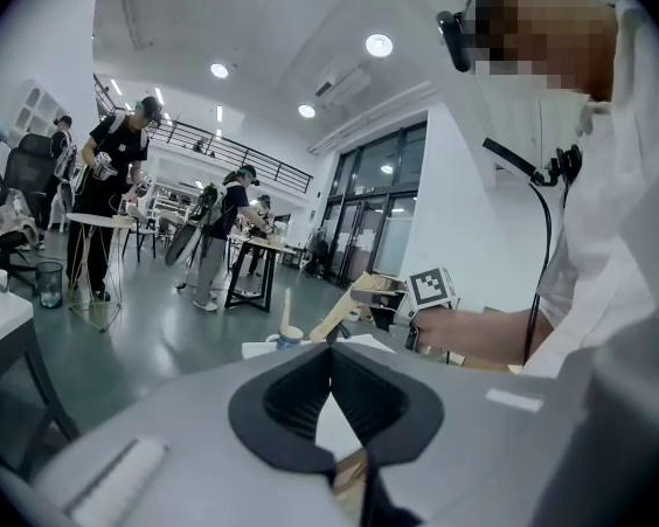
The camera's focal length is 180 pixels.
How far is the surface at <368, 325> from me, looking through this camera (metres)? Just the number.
2.478
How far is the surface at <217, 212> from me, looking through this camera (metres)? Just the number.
1.437
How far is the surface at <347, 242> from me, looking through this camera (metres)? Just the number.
4.784
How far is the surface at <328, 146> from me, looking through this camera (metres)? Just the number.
5.831
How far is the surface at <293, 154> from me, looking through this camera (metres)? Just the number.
6.196
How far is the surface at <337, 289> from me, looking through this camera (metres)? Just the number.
4.378
